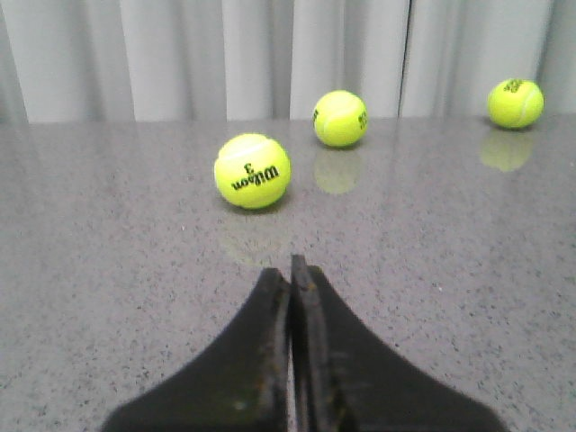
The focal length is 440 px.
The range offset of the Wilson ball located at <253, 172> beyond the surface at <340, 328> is 0.288 metres.
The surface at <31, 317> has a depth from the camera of 0.288 metres.
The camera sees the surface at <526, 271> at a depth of 0.316 metres.
